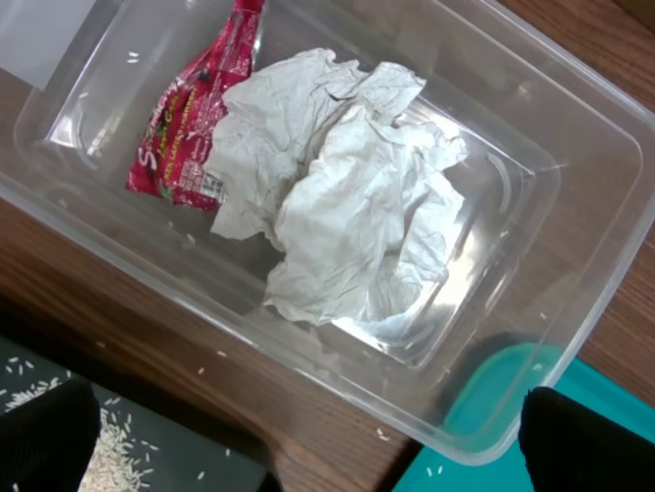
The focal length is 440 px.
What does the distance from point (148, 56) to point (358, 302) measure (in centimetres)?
20.8

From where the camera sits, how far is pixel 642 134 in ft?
0.710

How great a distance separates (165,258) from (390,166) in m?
0.154

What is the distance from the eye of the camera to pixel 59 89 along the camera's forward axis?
268 millimetres

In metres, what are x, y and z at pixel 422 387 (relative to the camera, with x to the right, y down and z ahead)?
(0.067, 0.100, 0.314)

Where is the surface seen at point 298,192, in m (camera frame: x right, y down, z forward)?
(-0.017, -0.032, 0.261)

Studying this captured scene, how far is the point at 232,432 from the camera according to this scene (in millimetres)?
304

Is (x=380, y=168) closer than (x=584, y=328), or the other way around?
(x=584, y=328)

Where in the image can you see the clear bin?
[583,205]

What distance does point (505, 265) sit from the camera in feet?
1.039

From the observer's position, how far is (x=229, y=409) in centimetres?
30.3

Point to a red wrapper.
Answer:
(190, 130)

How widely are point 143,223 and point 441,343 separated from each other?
0.718 feet

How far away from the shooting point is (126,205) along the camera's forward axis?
282 millimetres

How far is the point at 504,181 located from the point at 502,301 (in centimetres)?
8.4

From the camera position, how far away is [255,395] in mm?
304

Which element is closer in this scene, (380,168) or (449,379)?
(380,168)

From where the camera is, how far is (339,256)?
269 millimetres
